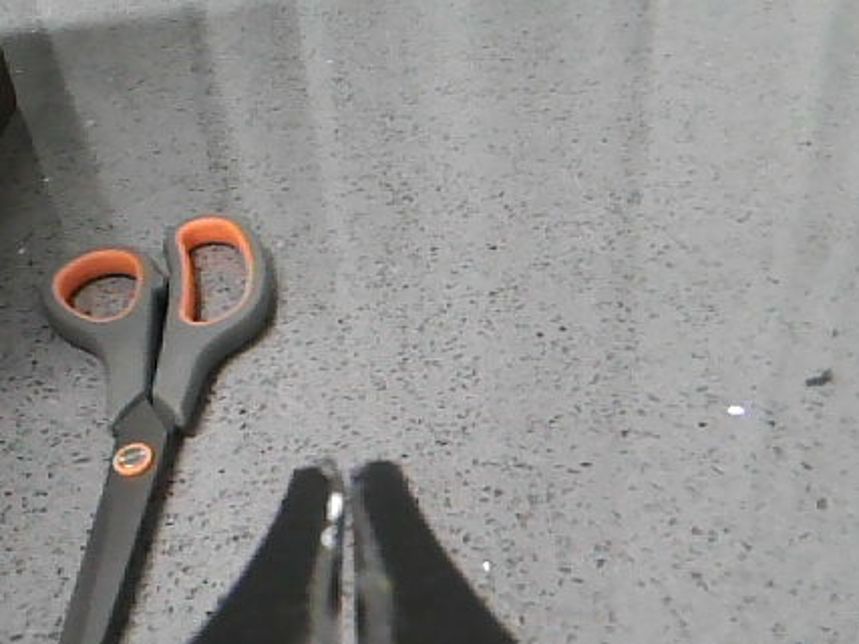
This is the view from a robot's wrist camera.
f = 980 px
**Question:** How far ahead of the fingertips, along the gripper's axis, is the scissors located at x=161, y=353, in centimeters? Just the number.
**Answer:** 17.3

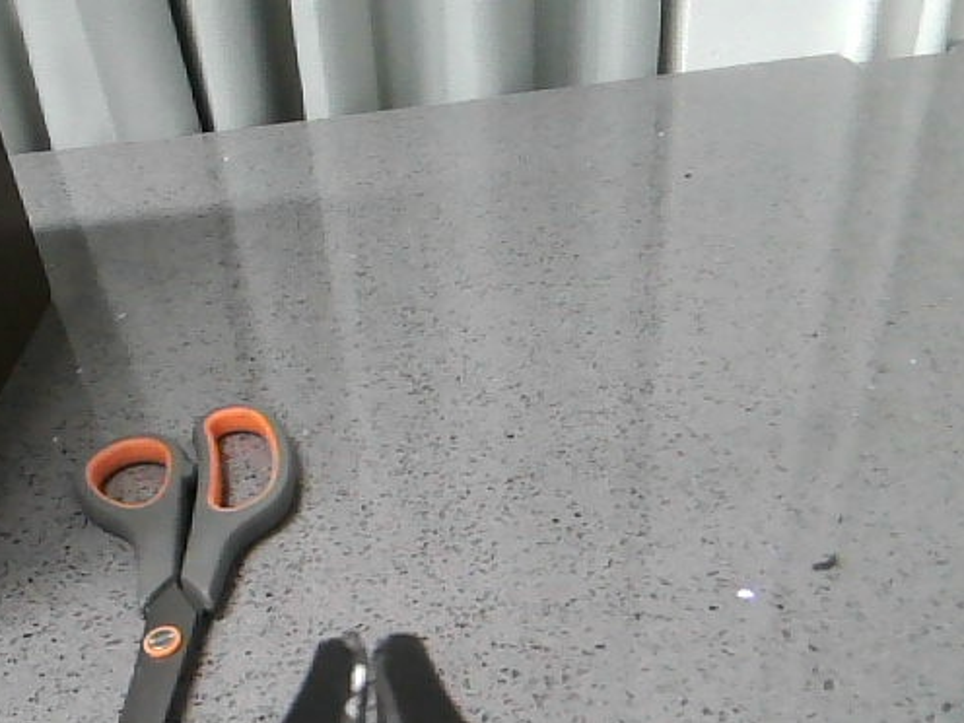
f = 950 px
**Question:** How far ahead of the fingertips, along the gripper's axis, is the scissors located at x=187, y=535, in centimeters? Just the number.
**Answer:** 18.0

